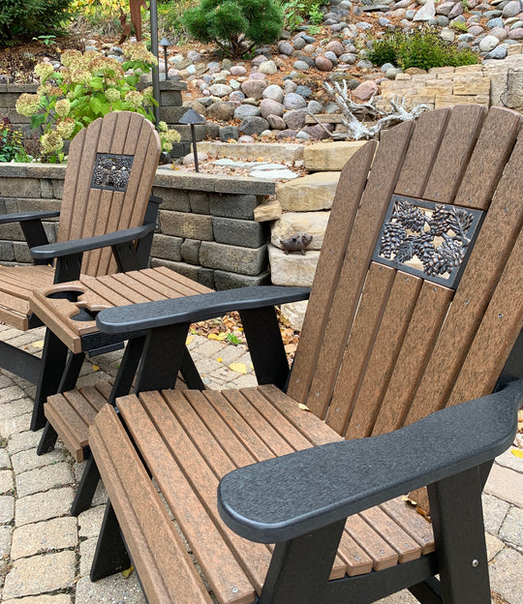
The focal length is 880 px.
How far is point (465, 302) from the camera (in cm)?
158.5
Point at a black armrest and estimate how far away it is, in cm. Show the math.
Location: (195, 307)
Endpoints: (96, 322), (309, 289)
Span in pixels = √((309 - 96)² + (322 - 289)²) = 216 px
True span ≈ 42.8 cm
Distance = focal length × true span / span in pixels = 880 × 42.8 / 216 = 174.4 cm
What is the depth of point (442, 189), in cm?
165.6
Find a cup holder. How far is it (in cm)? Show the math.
Location: (65, 294)
Endpoints: (46, 295), (82, 292)
Span in pixels = √((82 - 46)² + (295 - 292)²) = 36 px
True span ≈ 9.3 cm
Distance = focal length × true span / span in pixels = 880 × 9.3 / 36 = 227.3 cm
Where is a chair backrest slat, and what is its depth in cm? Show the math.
Location: (405, 306)
Endpoints: (353, 437), (480, 108)
Span in pixels = √((480 - 353)² + (437 - 108)²) = 353 px
True span ≈ 66.9 cm
Distance = focal length × true span / span in pixels = 880 × 66.9 / 353 = 166.8 cm
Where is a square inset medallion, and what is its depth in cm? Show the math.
Location: (427, 238)
Endpoints: (380, 233), (473, 243)
Span in pixels = √((473 - 380)² + (243 - 233)²) = 94 px
True span ≈ 17.7 cm
Distance = focal length × true span / span in pixels = 880 × 17.7 / 94 = 165.7 cm
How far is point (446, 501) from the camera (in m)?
1.346
